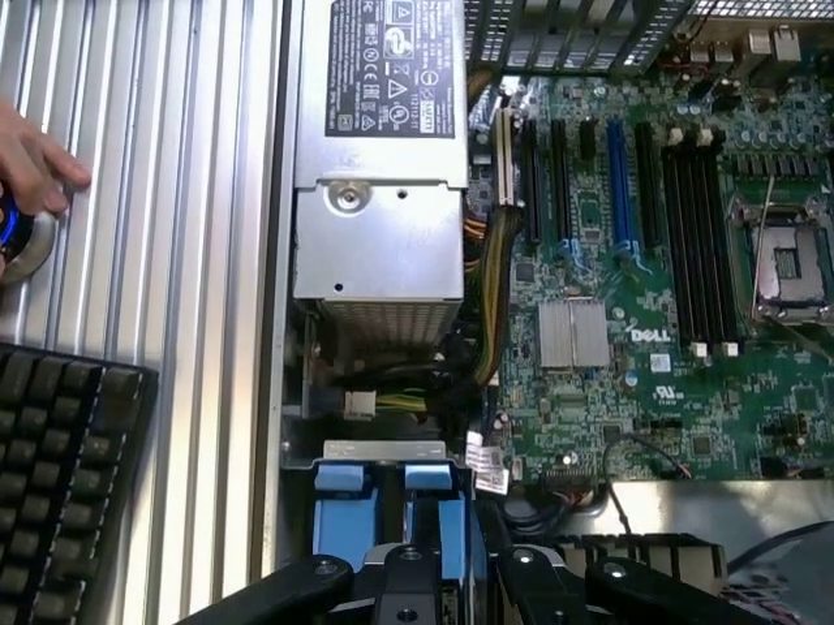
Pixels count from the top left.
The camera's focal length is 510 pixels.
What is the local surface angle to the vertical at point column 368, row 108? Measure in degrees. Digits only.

88

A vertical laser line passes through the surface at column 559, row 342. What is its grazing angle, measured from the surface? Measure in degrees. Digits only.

87

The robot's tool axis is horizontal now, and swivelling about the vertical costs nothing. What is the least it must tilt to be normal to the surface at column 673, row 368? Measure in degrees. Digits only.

87

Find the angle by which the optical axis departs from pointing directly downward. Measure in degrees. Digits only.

11

